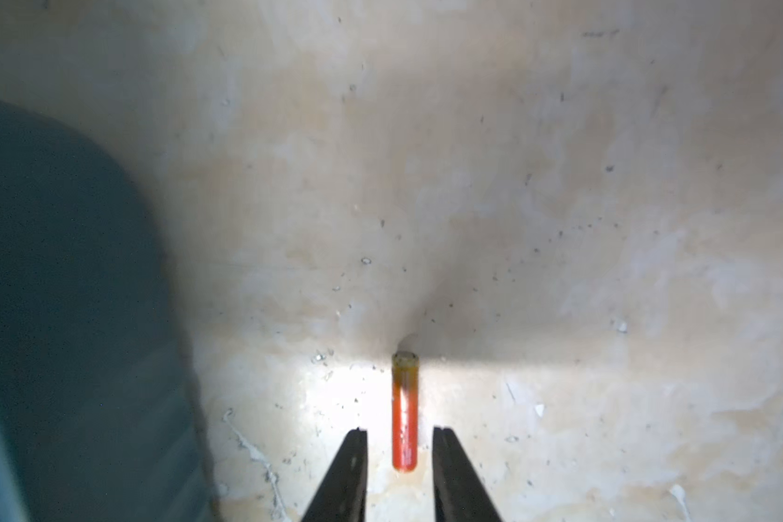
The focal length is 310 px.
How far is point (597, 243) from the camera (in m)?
0.116
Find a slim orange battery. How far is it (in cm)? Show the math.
Pixel: (406, 363)
Edges: (403, 471), (405, 352)
Span in the image = √((405 − 403)² + (471 − 352)²) = 119 px
Real span ≈ 4.4 cm
Distance from the camera = focal length × real span ÷ span in the image = 310 × 4.4 ÷ 119 = 11.5 cm
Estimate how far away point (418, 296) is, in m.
0.119
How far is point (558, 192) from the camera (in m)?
0.113
